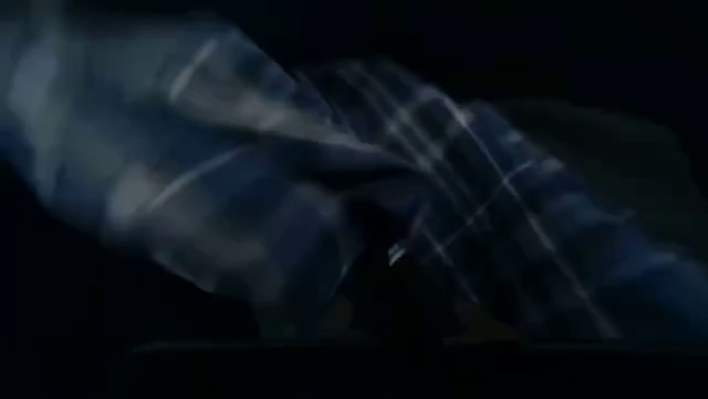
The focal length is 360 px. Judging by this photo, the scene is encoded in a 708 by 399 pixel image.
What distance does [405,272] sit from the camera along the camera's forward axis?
8.7 cm
